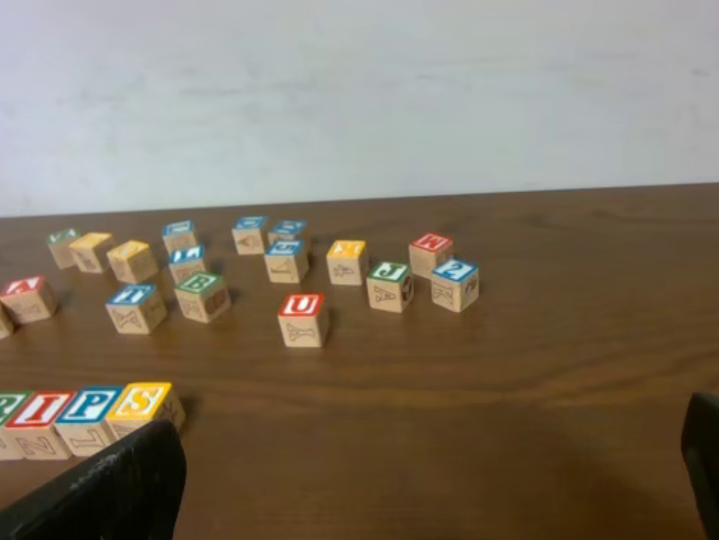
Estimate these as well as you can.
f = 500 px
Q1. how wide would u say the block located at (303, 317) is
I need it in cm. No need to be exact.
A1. Close to 4 centimeters.

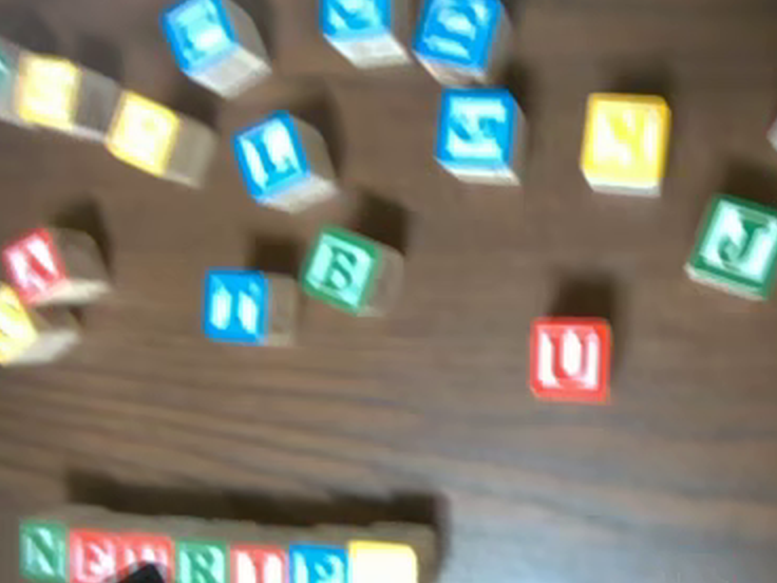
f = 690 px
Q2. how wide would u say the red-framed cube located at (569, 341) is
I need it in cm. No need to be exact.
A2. Close to 3 centimeters.

